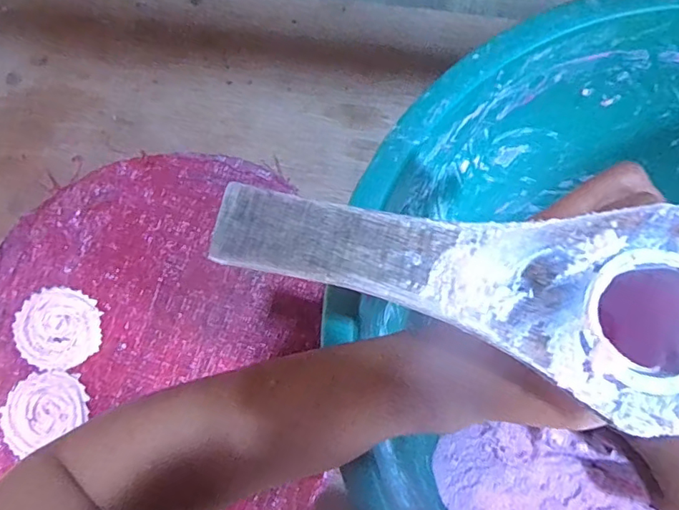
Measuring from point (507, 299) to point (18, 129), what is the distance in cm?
55.5

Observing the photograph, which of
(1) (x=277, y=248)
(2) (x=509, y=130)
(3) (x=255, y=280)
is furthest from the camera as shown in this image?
(3) (x=255, y=280)

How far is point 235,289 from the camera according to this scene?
0.491 m

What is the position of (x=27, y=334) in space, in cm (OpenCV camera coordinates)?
(-28.7, 7.3, 47.1)

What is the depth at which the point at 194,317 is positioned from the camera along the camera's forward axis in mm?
483

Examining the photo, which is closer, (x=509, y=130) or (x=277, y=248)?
(x=277, y=248)

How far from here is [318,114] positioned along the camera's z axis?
21.15 inches

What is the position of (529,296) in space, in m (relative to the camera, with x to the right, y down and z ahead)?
(0.062, 0.014, 0.169)

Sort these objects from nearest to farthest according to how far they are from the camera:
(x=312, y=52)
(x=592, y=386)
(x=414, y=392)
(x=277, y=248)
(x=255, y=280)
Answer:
1. (x=592, y=386)
2. (x=277, y=248)
3. (x=414, y=392)
4. (x=255, y=280)
5. (x=312, y=52)

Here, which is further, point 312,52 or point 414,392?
point 312,52

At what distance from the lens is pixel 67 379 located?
0.467 meters

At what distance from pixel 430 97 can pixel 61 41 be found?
1.460 ft

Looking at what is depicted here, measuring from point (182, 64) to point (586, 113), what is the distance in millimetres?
400

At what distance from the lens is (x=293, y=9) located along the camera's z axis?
56.3 centimetres

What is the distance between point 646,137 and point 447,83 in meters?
0.237

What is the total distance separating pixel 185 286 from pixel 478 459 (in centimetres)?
29.8

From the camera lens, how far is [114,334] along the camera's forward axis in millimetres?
481

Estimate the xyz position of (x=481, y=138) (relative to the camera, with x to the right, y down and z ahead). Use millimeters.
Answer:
(118, -97, 429)

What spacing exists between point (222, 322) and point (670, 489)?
14.14 inches

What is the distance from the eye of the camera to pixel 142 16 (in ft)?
1.837

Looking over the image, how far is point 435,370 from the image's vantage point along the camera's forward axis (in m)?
0.238

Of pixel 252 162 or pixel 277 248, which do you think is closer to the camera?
pixel 277 248

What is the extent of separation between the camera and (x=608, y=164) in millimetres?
484
